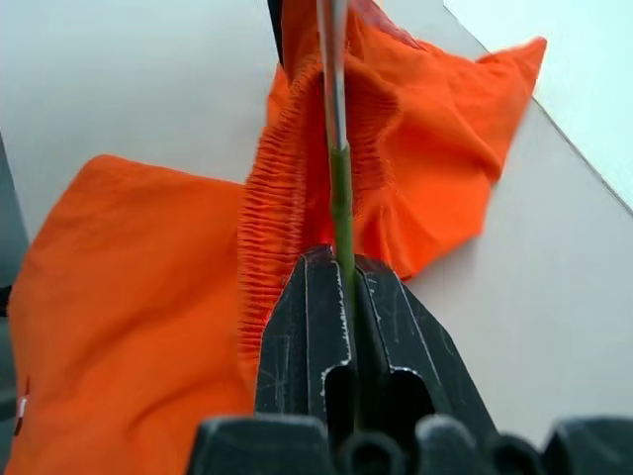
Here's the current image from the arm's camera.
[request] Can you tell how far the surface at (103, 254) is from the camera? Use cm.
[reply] About 22.3 centimetres
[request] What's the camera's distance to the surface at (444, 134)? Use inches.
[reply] About 9.7 inches
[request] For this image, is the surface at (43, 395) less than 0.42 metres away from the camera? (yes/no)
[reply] Yes
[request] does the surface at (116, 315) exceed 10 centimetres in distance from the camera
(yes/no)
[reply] Yes
